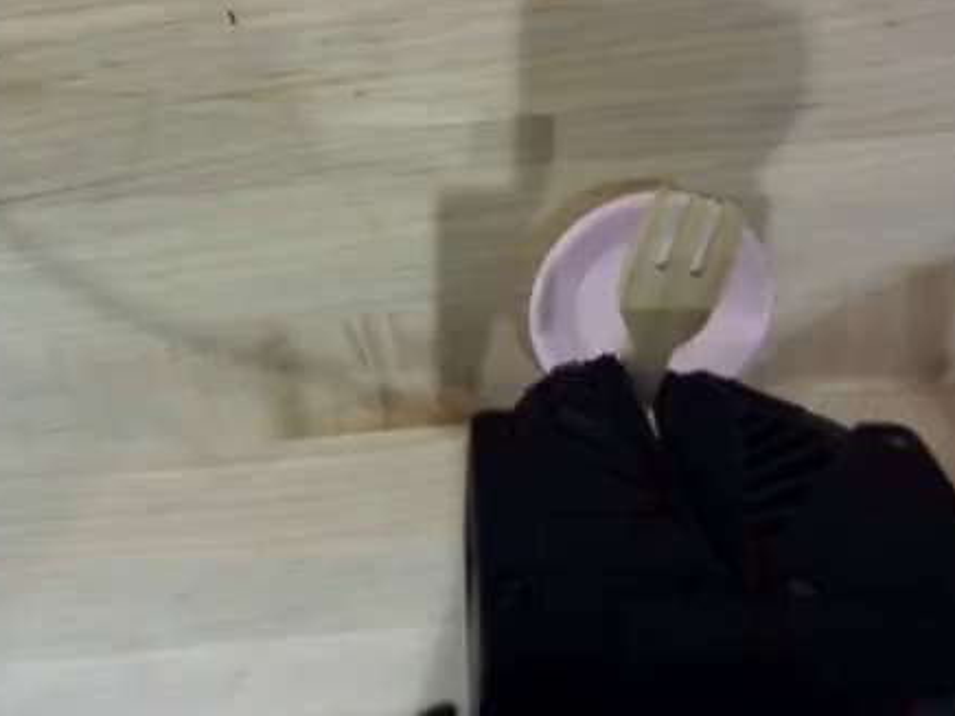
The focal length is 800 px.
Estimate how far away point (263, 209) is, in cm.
25.3
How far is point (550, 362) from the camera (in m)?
0.265
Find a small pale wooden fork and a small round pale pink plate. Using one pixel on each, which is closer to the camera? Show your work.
Small pale wooden fork: pixel (684, 252), depth ~ 19.7 cm
Small round pale pink plate: pixel (577, 320), depth ~ 26.5 cm
Compare the depths: 19.7 < 26.5
Closer to the camera: small pale wooden fork
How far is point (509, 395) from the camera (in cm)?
28.1
